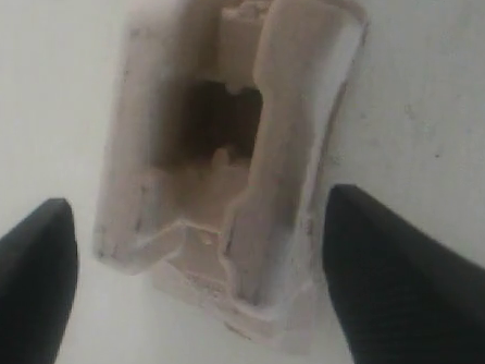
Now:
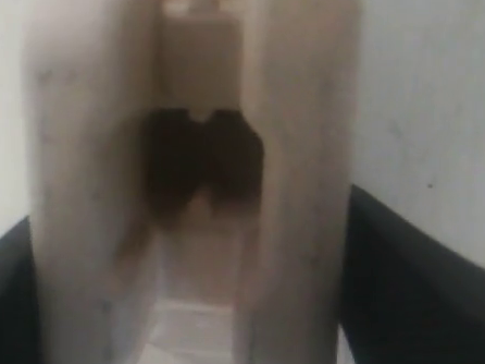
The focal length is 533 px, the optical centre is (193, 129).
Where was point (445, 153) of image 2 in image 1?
[448, 130]
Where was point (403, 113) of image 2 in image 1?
[415, 100]
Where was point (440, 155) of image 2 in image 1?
[444, 131]
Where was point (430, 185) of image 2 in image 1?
[436, 155]
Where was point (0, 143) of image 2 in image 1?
[97, 128]
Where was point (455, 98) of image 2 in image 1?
[454, 88]
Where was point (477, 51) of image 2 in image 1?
[471, 52]
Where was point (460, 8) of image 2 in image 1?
[457, 20]
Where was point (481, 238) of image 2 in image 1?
[477, 196]
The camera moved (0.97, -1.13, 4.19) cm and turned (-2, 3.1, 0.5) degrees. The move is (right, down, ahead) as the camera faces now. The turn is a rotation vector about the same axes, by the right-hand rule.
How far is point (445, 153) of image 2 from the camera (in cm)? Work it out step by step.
Same point in image 1: (448, 130)
Lens distortion: small
Without the rotation = (448, 130) rotated by (2, -3.1, -0.5) degrees = (413, 110)
Disparity in y = 110 - 153 = -43 px
Pixels from centre = 110 - 129 = -19 px
Depth = (focal length · move down - pixels from centre · move ahead) / disparity = (533 · (-1.13) - (-19) · 4.19) / (-43) = (-602.29 - (-79.61)) / (-43) = -522.68 / (-43) = 12.2 cm
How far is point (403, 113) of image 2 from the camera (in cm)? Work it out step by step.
Same point in image 1: (415, 100)
Lens distortion: small
Without the rotation = (415, 100) rotated by (2, -3.1, -0.5) degrees = (382, 80)
Disparity in y = 80 - 113 = -33 px
Pixels from centre = 80 - 129 = -49 px
Depth = (focal length · move down - pixels from centre · move ahead) / disparity = (533 · (-1.13) - (-49) · 4.19) / (-33) = (-602.29 - (-205.31)) / (-33) = -396.98 / (-33) = 12.0 cm
